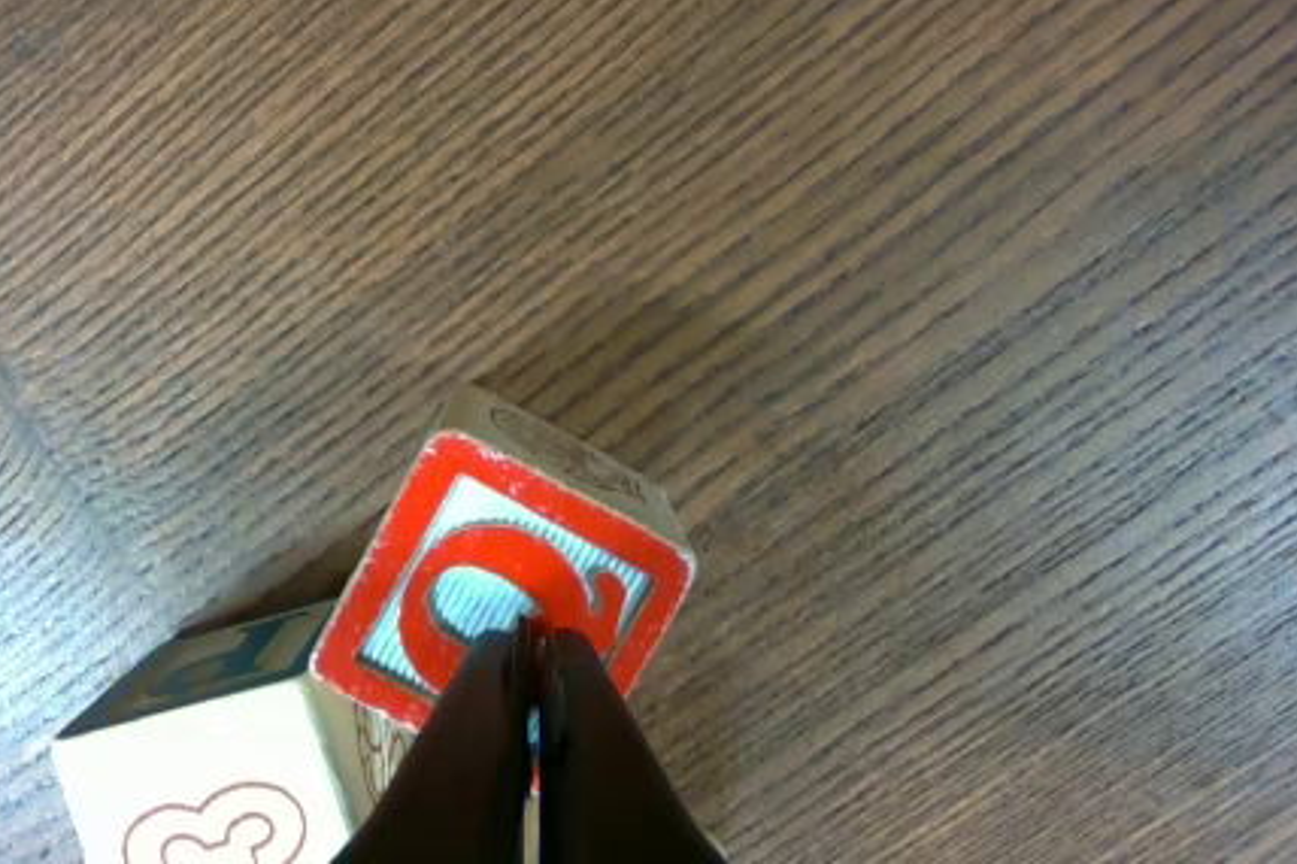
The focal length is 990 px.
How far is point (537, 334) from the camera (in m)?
0.127
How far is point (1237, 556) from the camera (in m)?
0.125
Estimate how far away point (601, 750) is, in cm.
6.8
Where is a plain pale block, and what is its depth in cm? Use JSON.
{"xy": [225, 762], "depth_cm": 10.1}
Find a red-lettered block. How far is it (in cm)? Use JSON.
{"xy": [528, 529], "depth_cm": 9.6}
